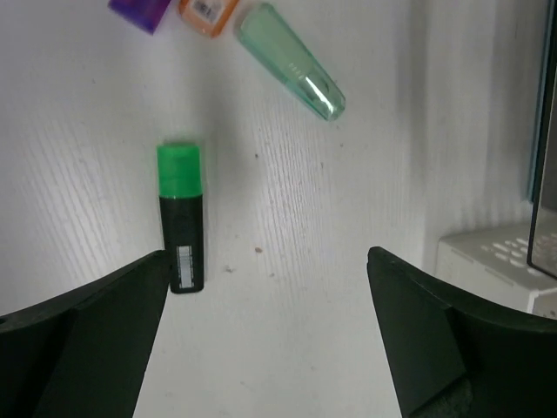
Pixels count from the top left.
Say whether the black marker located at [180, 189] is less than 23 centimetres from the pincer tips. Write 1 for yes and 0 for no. 1
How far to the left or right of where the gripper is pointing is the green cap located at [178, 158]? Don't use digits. left: six centimetres
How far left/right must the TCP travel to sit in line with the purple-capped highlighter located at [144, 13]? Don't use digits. left: seven centimetres
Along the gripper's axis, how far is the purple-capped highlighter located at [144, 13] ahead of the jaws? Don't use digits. twelve centimetres
